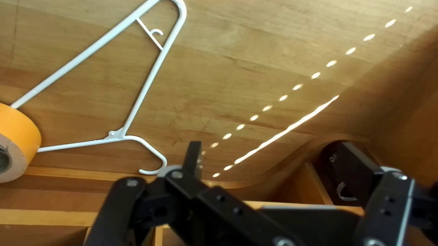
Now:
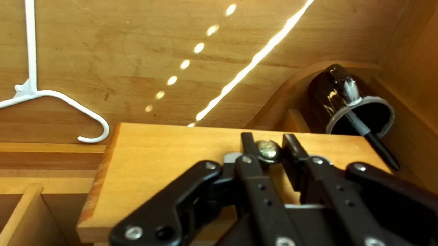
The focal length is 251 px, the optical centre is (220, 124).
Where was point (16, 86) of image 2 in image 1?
[110, 132]
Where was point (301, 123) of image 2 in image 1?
[313, 173]
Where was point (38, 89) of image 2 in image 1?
[126, 134]
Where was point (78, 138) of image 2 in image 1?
[139, 170]
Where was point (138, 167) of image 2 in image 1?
hidden
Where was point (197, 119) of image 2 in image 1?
[235, 162]
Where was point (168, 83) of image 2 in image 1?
[224, 137]
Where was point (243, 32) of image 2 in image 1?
[287, 111]
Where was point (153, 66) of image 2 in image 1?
[217, 125]
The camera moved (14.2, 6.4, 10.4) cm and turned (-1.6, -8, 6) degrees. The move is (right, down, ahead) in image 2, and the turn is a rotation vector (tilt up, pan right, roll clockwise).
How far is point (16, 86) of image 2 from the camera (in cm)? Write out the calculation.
Same point in image 1: (110, 132)
Lens distortion: small
Corrected for the turn = (110, 132) rotated by (1.6, 8, -6) degrees = (151, 134)
Disparity in x = 151 − 16 = 135 px
Pixels from centre = 151 − 220 = -69 px
Depth = (focal length × move right − pixels from centre × move ahead) ÷ disparity = (251 × 14.2 − (-69) × 10.4) ÷ 135 = (3564.2 − (-717.6)) ÷ 135 = 4281.8 ÷ 135 = 31.7 cm
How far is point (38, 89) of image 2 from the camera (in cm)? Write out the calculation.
Same point in image 1: (126, 134)
Lens distortion: small
Corrected for the turn = (126, 134) rotated by (1.6, 8, -6) degrees = (165, 134)
Disparity in x = 165 − 38 = 127 px
Pixels from centre = 165 − 220 = -55 px
Depth = (focal length × move right − pixels from centre × move ahead) ÷ disparity = (251 × 14.2 − (-55) × 10.4) ÷ 127 = (3564.2 − (-572)) ÷ 127 = 4136.2 ÷ 127 = 32.6 cm
